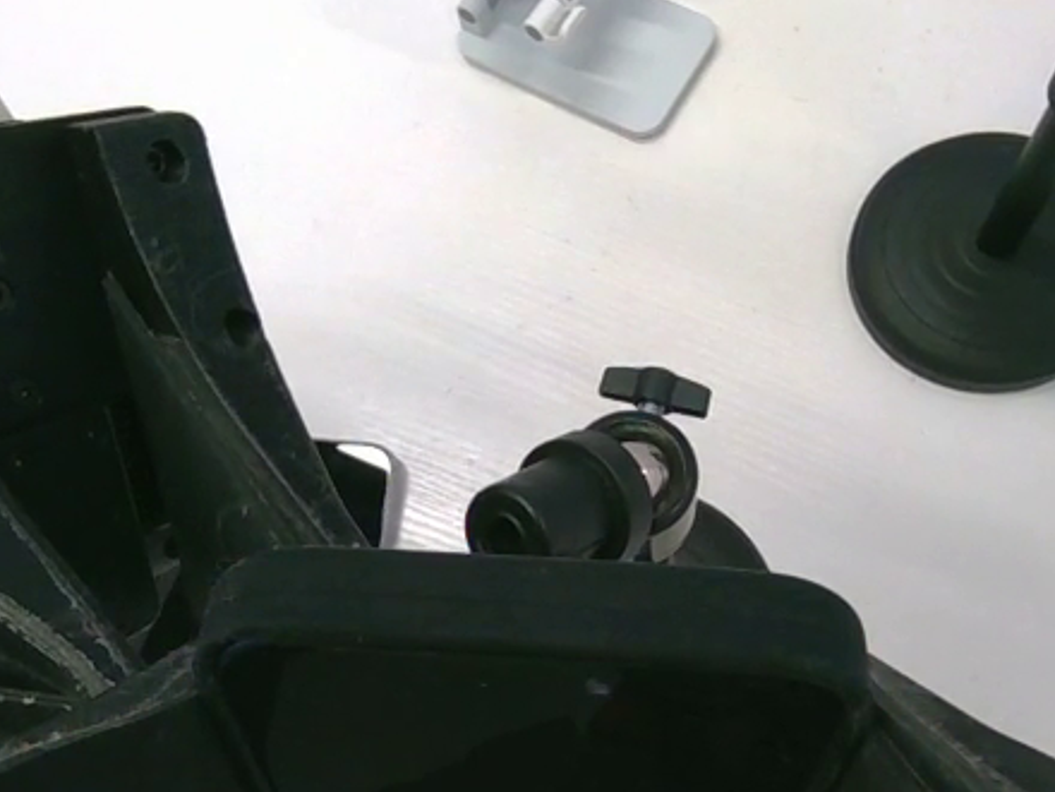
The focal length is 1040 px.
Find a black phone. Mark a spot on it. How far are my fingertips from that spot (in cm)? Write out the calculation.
Where the fingertips would meet: pixel (531, 650), depth ≈ 14.9 cm
Black phone: pixel (545, 738), depth ≈ 11.7 cm
Ahead = object depth − fingertip depth = 11.7 − 14.9 = -3.2 cm
Right of the fingertips ≈ 0.2 cm
Down from the fingertips ≈ 0.6 cm
Straight-line distance = √(ahead² + right² + down²) = √((-3.2)² + 0.2² + 0.6²) = 3.3 cm
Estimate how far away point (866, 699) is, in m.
0.111
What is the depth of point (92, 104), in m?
0.515
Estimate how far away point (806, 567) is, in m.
0.416
